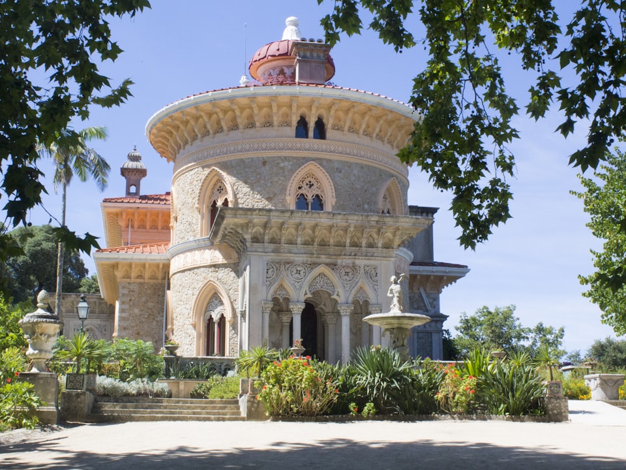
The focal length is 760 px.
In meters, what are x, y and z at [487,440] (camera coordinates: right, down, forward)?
(2.53, 2.98, 10.96)

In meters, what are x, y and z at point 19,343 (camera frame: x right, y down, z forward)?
(-6.35, 2.35, 16.43)

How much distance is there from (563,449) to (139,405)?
9.67 meters

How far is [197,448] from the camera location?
10201mm

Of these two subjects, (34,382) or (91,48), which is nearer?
(91,48)

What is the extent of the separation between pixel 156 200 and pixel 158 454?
82.2 feet

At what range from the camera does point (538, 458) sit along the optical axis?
8907 millimetres

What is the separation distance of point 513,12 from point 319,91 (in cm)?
1373

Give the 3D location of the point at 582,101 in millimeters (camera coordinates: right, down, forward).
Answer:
(2808, -1389, 7859)

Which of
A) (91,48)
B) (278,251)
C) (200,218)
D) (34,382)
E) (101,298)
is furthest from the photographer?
(101,298)

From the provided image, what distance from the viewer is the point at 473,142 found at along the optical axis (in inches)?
385

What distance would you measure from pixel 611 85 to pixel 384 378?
29.2 ft

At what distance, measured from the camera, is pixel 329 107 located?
23.9 metres

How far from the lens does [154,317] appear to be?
27989mm

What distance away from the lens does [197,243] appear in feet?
82.2

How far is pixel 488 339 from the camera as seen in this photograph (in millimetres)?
49933

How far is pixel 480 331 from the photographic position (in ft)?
166

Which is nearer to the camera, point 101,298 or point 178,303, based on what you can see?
point 178,303

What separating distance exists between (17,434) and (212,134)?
46.9 feet

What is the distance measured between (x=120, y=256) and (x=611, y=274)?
22.5m

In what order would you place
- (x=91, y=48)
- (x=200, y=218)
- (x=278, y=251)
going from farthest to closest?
(x=200, y=218), (x=278, y=251), (x=91, y=48)

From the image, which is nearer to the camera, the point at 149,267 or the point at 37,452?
the point at 37,452

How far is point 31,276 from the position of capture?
182ft
